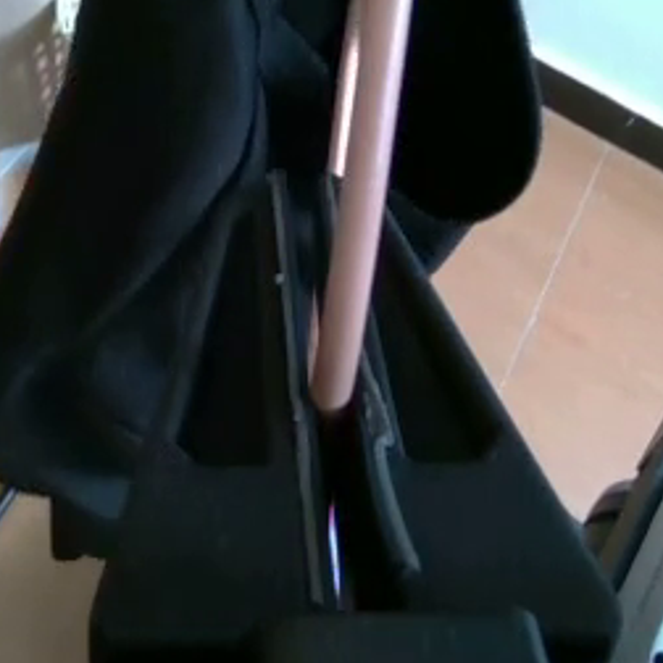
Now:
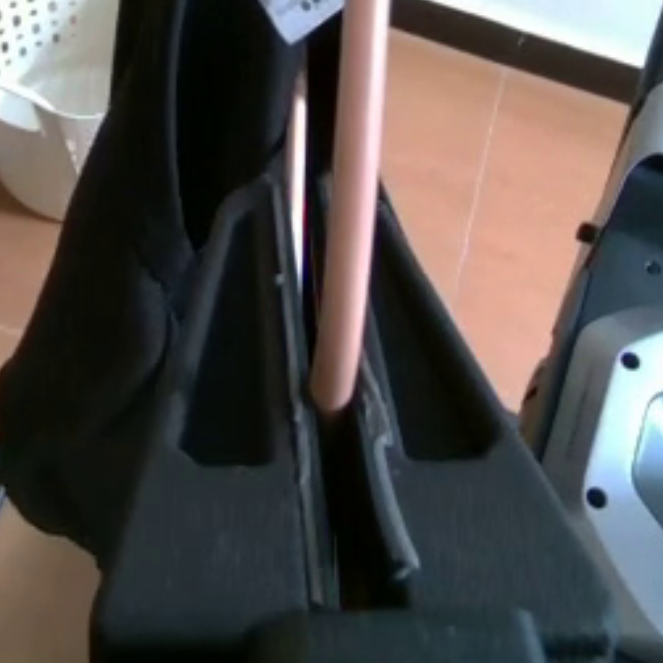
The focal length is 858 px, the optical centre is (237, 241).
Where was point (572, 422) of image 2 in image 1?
[650, 574]
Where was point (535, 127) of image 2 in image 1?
[628, 210]
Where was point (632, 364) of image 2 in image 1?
out of view
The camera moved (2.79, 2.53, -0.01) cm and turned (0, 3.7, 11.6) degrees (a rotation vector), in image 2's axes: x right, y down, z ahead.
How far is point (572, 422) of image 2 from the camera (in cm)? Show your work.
Match in image 1: (650, 574)
Lens distortion: small
Corrected for the turn = (650, 574) rotated by (0, -3.7, -11.6) degrees = (640, 482)
Parallax in x = 640 - 572 = 68 px
Pixels from centre = 640 - 237 = 403 px
Depth = (focal length × move right - pixels from centre × move ahead) / parallax = (858 × 2.79 - 403 × (-0.01)) / 68 = (2393.82 - (-4.03)) / 68 = 2397.85 / 68 = 35.3 cm
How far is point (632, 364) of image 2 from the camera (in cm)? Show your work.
Match in image 1: out of view, so can't triangulate
Estimated depth ≈ 35.6 cm
